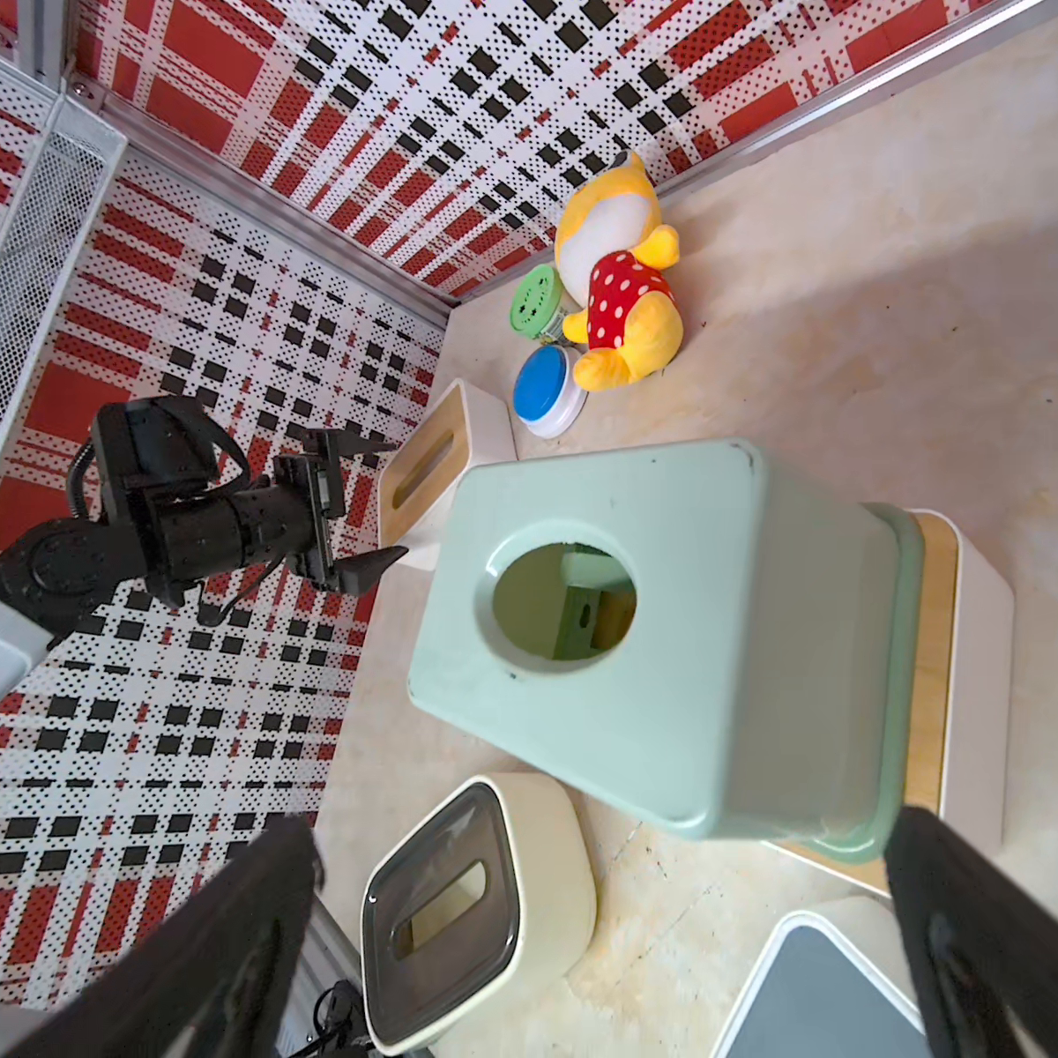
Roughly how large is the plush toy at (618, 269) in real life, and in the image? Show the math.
Real span ≈ 16.4 cm
Edges: (605, 170), (633, 381)
Span in the image = √((633 − 605)² + (381 − 170)²) = 213 px
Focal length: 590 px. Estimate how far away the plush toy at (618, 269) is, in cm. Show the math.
Depth = focal length × real span ÷ span in the image = 590 × 16.4 ÷ 213 = 45.4 cm
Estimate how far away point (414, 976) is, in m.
0.410
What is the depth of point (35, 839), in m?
0.597
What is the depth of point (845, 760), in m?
0.195
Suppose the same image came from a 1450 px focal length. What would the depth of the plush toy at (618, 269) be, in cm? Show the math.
Depth = focal length × real span ÷ span in the image = 1450 × 16.4 ÷ 213 = 111.6 cm
